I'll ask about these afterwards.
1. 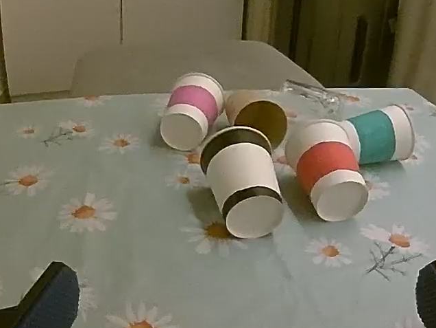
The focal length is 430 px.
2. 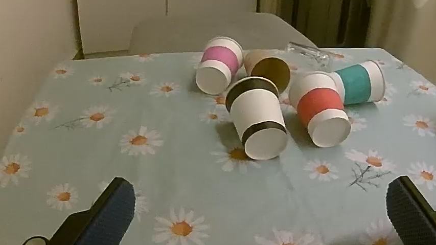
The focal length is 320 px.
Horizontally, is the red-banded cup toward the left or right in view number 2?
Right.

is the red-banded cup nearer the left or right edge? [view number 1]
Right.

